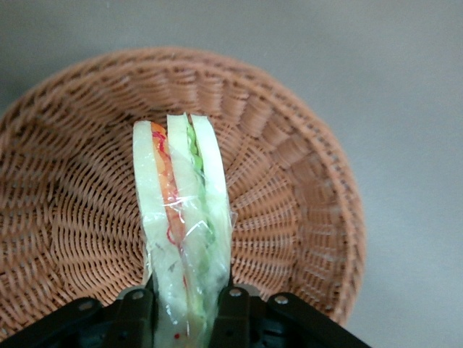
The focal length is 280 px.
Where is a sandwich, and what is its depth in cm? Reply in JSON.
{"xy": [184, 218], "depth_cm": 13.5}
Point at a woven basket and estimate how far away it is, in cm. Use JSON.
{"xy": [289, 167], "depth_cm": 23.4}
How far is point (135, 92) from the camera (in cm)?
20.4
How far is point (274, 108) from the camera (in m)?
0.196
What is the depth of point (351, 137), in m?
0.259
